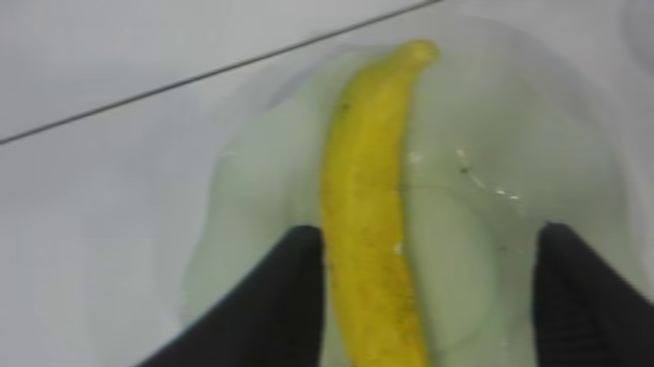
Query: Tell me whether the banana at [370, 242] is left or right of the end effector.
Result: Left
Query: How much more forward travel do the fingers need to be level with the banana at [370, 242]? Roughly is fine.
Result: 7 in
